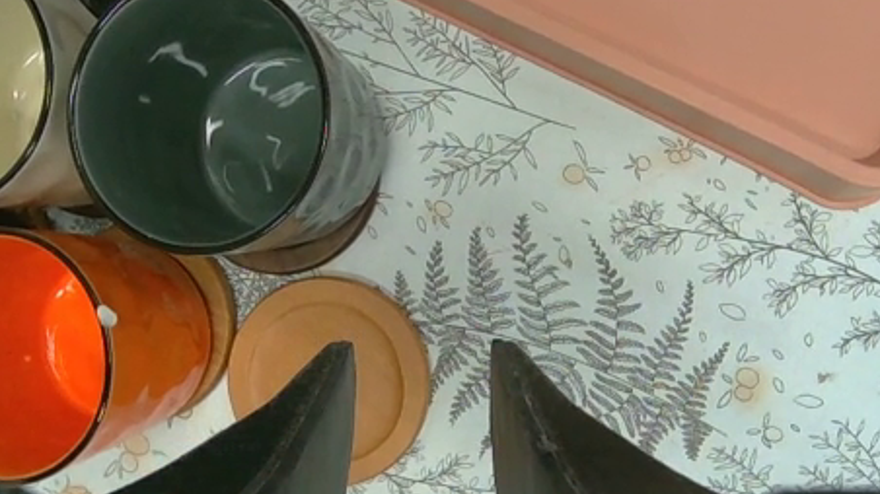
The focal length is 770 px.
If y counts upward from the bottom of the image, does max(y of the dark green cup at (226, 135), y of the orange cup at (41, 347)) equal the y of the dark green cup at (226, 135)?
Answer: yes
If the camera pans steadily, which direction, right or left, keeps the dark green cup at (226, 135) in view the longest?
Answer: left
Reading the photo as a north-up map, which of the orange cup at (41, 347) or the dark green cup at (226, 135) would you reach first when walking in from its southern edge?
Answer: the orange cup
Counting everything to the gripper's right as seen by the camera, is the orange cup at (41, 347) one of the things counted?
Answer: no
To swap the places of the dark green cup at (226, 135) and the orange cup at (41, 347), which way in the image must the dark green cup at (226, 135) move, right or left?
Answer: left
